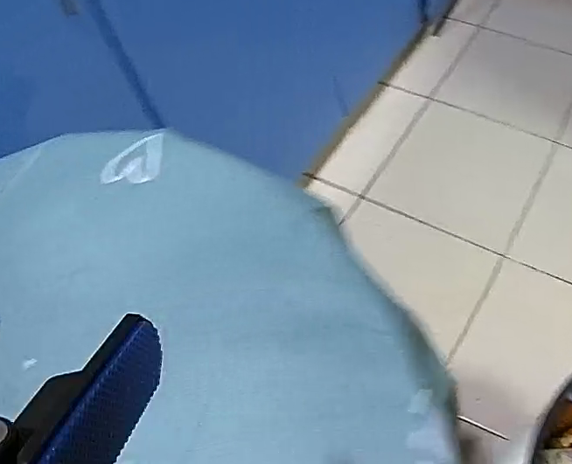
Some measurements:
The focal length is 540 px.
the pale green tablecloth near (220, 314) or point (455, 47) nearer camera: pale green tablecloth near (220, 314)
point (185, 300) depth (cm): 29.8
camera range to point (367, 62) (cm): 106.0
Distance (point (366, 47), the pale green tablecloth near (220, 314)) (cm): 87.9
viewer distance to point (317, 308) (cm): 27.5
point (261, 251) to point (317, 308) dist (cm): 5.0
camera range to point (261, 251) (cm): 30.3
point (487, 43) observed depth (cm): 118.4
